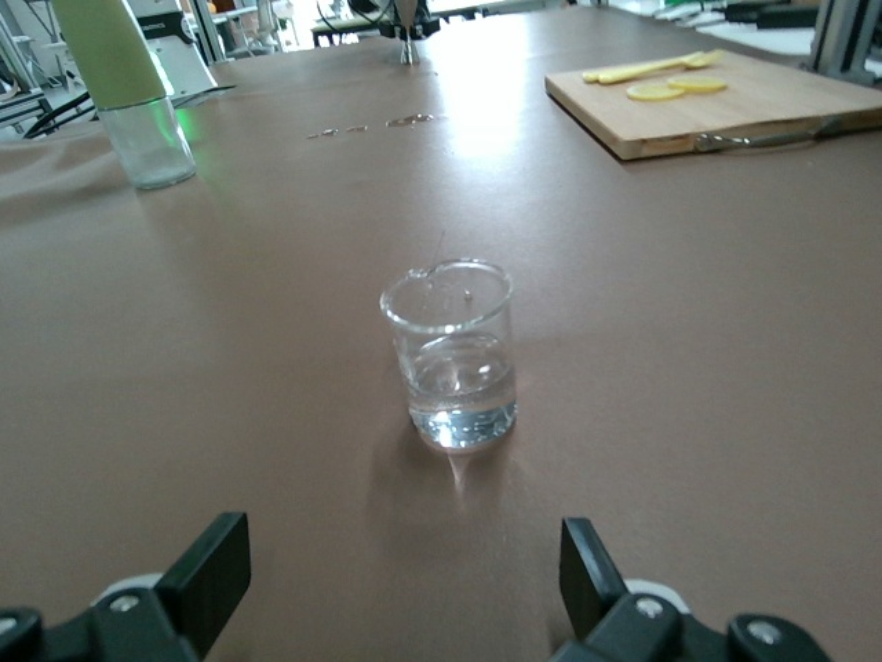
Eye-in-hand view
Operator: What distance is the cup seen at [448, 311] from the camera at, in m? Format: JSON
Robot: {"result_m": 0.206}
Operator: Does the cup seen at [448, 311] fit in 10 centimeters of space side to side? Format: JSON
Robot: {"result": true}
